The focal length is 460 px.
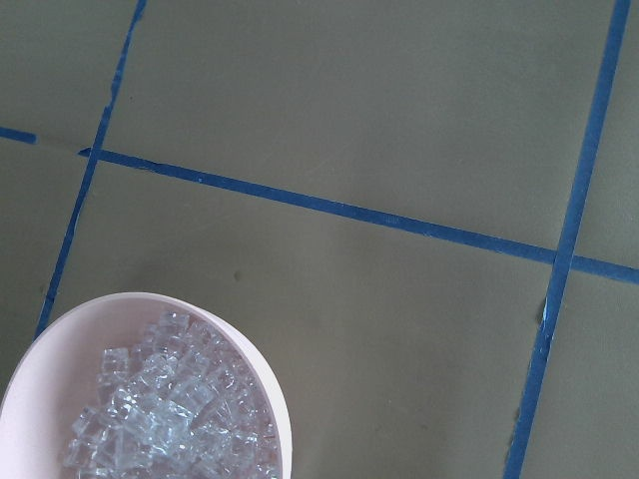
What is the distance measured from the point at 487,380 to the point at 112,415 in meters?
0.27

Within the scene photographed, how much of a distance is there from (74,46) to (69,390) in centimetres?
32.5

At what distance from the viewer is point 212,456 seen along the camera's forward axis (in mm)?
319

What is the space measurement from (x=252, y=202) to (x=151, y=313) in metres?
0.12

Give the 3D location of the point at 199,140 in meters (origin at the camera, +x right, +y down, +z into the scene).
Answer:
(-0.106, -0.086, 0.404)

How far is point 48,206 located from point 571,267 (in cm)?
44.8

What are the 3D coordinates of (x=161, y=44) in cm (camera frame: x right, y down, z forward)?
(-14.7, -17.9, 42.6)

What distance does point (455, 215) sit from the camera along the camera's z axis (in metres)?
0.34

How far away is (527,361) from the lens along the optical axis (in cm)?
31.8

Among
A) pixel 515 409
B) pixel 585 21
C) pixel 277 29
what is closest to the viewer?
pixel 515 409

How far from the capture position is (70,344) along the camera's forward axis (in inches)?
12.77

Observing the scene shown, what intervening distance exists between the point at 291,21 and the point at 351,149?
5.07 inches

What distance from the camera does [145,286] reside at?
399 millimetres

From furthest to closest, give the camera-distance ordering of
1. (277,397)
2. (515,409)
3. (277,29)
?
(277,29) > (515,409) > (277,397)

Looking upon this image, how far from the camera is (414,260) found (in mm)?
346

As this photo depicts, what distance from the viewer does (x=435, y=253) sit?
0.34 meters

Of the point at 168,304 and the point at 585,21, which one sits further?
the point at 585,21

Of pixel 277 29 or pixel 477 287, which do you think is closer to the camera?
pixel 477 287

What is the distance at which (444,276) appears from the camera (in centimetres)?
33.9

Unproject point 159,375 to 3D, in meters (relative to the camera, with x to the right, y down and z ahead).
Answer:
(-0.118, 0.101, 0.337)

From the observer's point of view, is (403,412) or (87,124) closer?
(403,412)

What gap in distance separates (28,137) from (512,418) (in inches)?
19.39

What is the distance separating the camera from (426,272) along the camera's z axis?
34.3 centimetres
